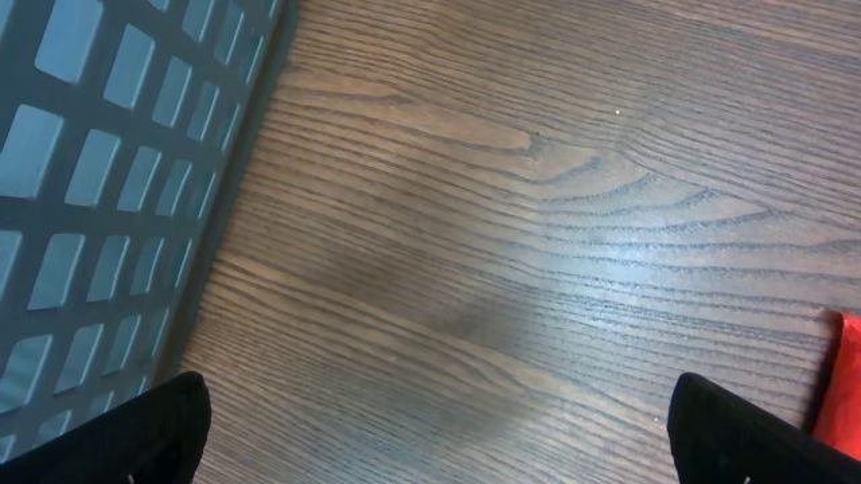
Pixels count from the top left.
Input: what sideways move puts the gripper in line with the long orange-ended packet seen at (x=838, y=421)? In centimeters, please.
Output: Right 20.4cm.
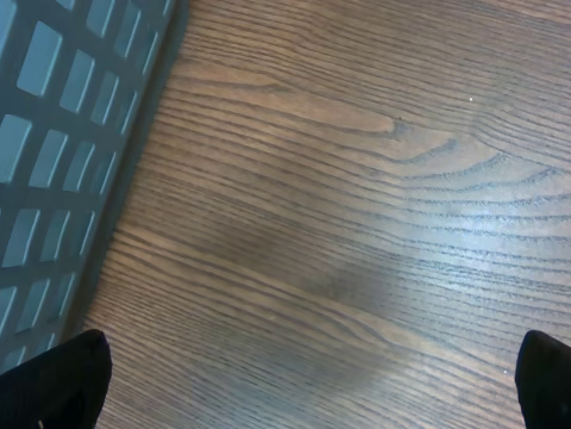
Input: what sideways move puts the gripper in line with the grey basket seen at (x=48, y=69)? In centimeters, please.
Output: Left 10.2cm.
